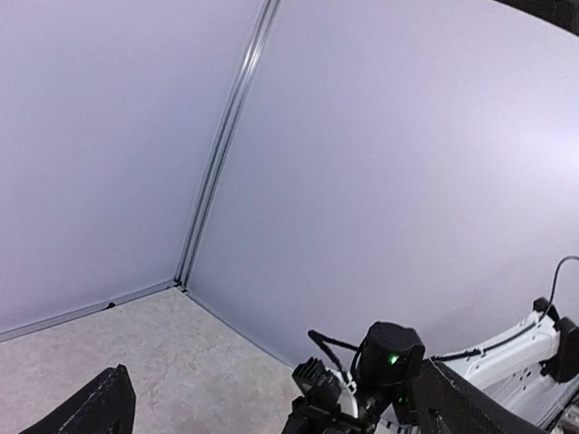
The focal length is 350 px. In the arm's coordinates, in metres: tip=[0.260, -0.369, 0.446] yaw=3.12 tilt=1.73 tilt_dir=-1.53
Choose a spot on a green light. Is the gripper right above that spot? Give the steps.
Green light: at (391, 358)
Where the gripper would land: below the picture
Offset right in the picture: about 0.179 m
Offset up in the picture: about 0.207 m
Picture right, in the arm's axes = (cos(yaw), sin(yaw)) = (cos(3.12), sin(3.12)) = (-1.000, 0.022)
Picture up, in the arm's axes = (-sin(yaw), cos(yaw)) = (-0.022, -1.000)
Move = offset right * picture right + offset up * picture up = 0.179 * (-1.000, 0.022) + 0.207 * (-0.022, -1.000) = (-0.184, -0.203) m
Goal = tip + move = (0.260, -0.369) + (-0.184, -0.203) = (0.076, -0.572) m
Distance to move = sqrt((-0.184)^2 + (-0.203)^2) = 0.274 m
Lined up (within 0.02 m)? 0.274 >= 0.02, so no
